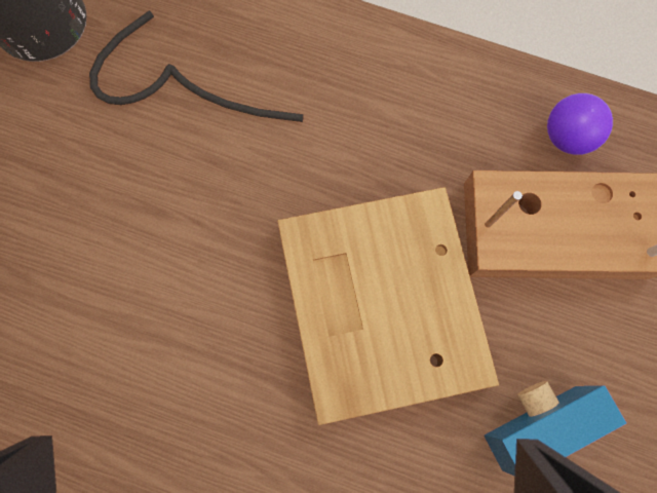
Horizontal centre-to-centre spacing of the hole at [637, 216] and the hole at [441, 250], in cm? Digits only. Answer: 12.5
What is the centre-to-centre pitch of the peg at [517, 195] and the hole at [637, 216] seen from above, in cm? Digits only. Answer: 9.5
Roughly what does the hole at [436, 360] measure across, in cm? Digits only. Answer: 0.8
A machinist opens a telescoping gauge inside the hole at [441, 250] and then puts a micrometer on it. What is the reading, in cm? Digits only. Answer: 0.8
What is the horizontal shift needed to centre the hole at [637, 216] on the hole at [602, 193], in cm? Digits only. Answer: 2.6
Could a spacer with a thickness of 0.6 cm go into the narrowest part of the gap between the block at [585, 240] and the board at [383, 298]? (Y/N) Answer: N
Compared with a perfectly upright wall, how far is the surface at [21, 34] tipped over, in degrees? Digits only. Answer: 0
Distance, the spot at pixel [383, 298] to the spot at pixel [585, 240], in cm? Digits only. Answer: 13.1
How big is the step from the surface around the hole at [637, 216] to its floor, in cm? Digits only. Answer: 0.4
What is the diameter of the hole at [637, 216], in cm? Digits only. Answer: 0.6
